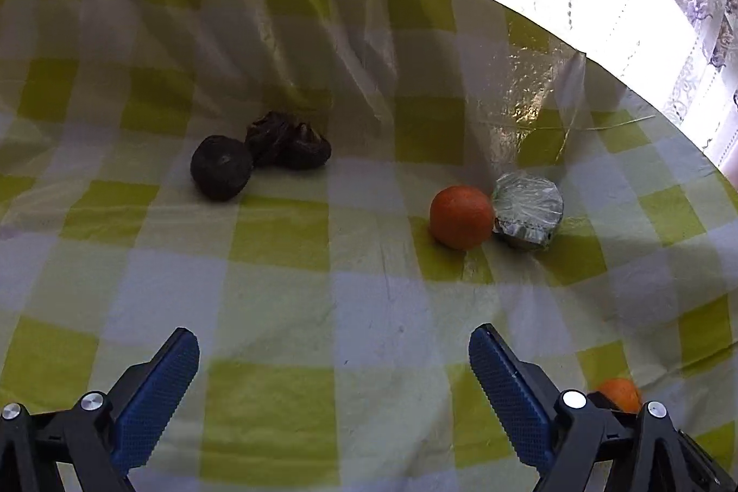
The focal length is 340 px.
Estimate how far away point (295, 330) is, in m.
0.16
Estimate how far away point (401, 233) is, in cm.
21.9
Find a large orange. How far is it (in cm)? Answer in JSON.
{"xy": [462, 212], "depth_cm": 20.4}
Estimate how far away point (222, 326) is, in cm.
14.9
